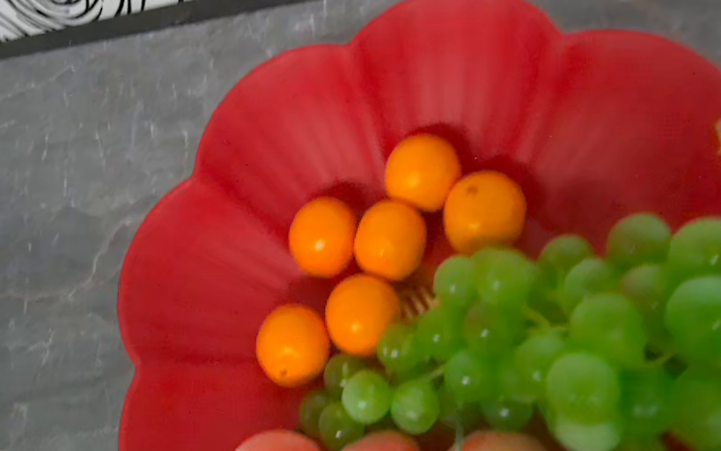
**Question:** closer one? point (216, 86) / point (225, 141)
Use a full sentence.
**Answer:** For point (216, 86) versus point (225, 141), closer to the camera is point (225, 141).

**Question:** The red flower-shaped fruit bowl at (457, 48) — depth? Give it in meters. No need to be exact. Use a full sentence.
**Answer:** In this image, the depth of the red flower-shaped fruit bowl at (457, 48) is roughly 0.26m.

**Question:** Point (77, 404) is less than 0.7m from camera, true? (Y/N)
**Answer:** Y.

